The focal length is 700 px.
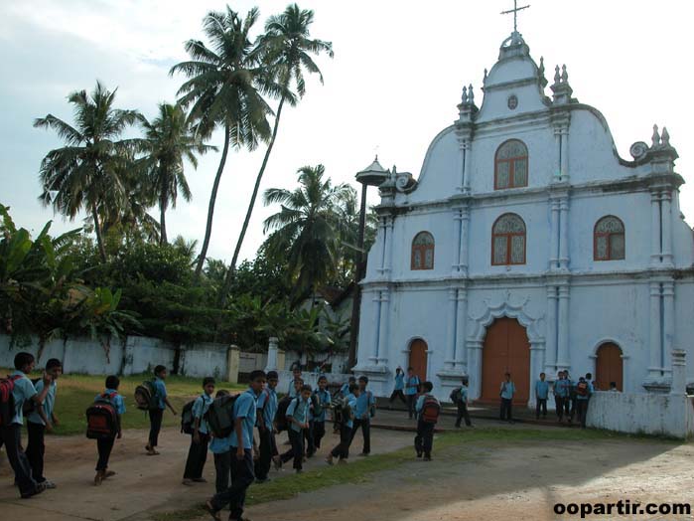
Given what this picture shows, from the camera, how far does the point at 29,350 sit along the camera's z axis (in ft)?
75.4

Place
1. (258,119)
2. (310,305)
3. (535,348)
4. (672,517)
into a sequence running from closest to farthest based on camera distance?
(672,517), (535,348), (258,119), (310,305)

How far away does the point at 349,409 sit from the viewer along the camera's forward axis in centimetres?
1130

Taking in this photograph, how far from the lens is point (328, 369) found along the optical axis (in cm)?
3164

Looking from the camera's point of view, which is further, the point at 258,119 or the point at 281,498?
the point at 258,119

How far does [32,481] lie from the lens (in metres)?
7.81

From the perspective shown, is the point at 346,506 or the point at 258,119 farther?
the point at 258,119

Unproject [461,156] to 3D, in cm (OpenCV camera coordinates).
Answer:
(400, -364, 2438)

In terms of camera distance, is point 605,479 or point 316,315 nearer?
point 605,479

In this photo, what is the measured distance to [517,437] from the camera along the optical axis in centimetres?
1516

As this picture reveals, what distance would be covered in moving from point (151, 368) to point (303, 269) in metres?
9.57

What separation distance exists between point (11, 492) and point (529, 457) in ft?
27.0

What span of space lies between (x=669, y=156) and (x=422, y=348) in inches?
393

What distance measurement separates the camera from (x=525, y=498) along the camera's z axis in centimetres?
848

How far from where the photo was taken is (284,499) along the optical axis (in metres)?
8.21

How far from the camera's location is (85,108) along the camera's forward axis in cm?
3127

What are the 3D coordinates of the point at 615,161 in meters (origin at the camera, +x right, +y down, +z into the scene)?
(8.37, -3.08, 21.70)

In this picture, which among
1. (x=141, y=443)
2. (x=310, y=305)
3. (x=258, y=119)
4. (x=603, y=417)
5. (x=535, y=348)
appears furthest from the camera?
(x=310, y=305)

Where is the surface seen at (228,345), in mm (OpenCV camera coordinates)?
(-4965, 3567, 29203)

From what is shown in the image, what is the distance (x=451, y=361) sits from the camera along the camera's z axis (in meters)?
23.1

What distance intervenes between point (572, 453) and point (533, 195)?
453 inches

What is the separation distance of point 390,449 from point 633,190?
12.5 m

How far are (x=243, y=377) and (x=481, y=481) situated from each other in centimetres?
2126
